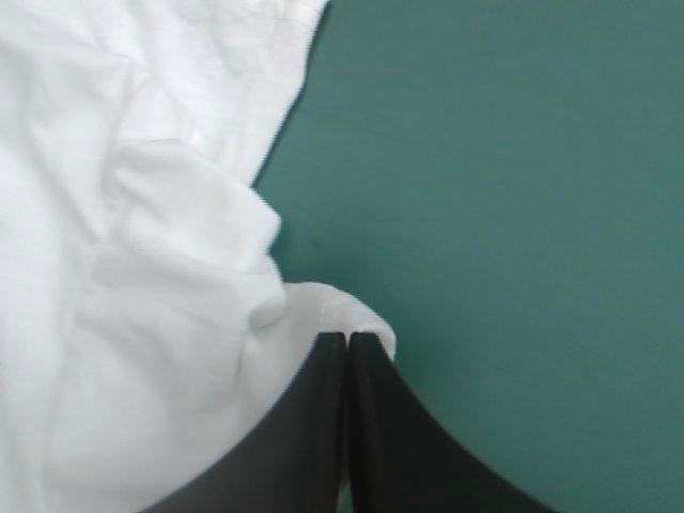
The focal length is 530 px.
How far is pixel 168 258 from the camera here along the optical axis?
7.10 inches

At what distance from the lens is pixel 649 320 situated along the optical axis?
197 millimetres

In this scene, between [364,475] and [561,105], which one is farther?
[561,105]

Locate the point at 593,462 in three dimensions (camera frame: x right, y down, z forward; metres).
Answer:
(0.092, 0.084, 0.193)

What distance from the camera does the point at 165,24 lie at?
0.203 metres

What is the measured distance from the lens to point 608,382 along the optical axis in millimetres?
196

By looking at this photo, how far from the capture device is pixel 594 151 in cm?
20.4

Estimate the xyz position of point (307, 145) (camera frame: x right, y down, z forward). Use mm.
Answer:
(-13, -33, 202)

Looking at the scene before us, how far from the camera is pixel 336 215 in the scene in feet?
0.656

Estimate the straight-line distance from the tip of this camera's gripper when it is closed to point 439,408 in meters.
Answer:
0.087

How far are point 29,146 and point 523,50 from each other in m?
0.189

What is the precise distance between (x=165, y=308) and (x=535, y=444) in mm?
141

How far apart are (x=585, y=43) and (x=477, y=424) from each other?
15.2cm

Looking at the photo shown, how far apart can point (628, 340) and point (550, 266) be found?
3.9 cm

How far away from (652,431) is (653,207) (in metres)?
0.082

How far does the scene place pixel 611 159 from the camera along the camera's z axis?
0.668ft

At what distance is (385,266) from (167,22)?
0.125 m

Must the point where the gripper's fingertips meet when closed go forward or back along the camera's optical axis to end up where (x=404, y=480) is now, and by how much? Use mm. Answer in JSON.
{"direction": "back", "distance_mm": 56}

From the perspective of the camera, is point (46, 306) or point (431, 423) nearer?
point (431, 423)

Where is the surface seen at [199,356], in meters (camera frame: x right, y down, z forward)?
(-0.047, 0.042, 0.177)

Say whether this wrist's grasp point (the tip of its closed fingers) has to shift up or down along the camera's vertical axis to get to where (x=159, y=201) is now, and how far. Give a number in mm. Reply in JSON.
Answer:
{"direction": "up", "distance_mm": 43}

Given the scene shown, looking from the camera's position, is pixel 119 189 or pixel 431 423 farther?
pixel 119 189

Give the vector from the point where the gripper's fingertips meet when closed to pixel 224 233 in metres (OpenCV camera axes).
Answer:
(-0.042, -0.032, 0.063)

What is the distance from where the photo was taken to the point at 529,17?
20.8 cm

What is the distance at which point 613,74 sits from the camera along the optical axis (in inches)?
8.13
